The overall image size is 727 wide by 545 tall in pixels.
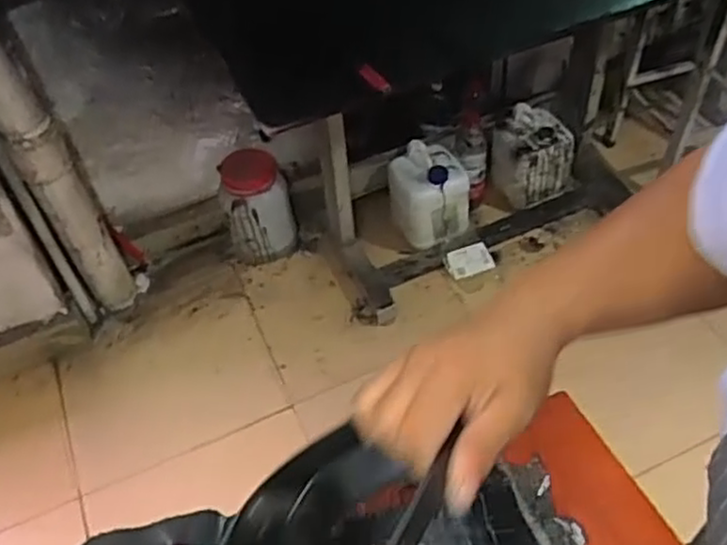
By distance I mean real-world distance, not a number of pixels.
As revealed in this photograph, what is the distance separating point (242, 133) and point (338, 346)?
589mm

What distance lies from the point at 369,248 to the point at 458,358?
1.553m

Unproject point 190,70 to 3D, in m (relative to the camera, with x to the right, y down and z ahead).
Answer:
(-0.386, -0.450, 1.624)

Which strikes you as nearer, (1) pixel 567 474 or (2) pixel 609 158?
(1) pixel 567 474

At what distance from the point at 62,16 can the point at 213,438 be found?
93.5 centimetres

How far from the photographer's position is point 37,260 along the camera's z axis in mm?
1668

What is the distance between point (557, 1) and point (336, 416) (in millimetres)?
1015

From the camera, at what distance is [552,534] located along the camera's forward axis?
44.9 centimetres

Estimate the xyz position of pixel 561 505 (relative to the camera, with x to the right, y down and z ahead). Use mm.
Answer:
(128, 151, 464)

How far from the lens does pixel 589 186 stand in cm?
194.8

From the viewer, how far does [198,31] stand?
1544 millimetres

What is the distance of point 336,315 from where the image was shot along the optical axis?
1.847 m

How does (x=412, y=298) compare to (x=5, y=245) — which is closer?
(x=5, y=245)

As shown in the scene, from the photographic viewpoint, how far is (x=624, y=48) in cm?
212.2

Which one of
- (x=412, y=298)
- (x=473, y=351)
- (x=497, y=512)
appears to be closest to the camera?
(x=473, y=351)

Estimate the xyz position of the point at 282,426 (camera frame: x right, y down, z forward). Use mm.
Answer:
(-187, 357, 1683)

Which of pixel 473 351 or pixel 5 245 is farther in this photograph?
pixel 5 245

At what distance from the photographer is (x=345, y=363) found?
5.784ft

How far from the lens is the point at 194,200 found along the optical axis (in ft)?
6.433

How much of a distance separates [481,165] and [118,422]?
1105mm

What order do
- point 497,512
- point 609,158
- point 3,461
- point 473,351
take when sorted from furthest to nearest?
point 609,158 > point 3,461 > point 497,512 > point 473,351

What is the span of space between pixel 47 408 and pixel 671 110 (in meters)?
1.794

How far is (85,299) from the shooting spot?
72.00 inches
